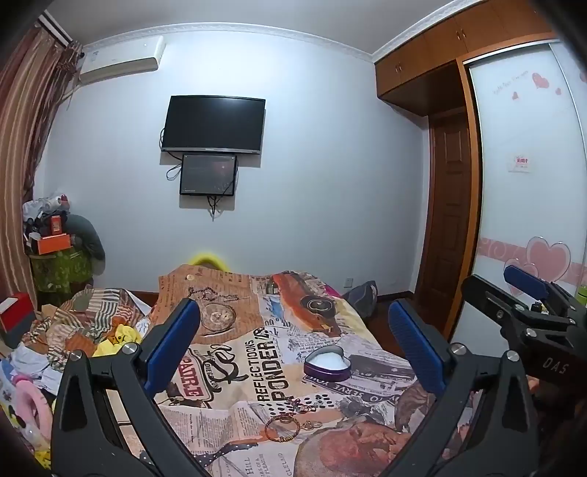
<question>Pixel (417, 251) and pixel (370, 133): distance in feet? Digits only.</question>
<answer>4.3</answer>
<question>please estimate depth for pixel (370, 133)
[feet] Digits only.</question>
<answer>5.9</answer>
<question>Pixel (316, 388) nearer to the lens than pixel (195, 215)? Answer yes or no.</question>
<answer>Yes</answer>
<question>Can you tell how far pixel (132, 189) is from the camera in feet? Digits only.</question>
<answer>4.4</answer>
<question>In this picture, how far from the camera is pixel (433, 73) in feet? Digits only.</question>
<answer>3.6</answer>
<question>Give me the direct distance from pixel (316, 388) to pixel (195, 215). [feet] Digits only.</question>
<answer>4.7</answer>
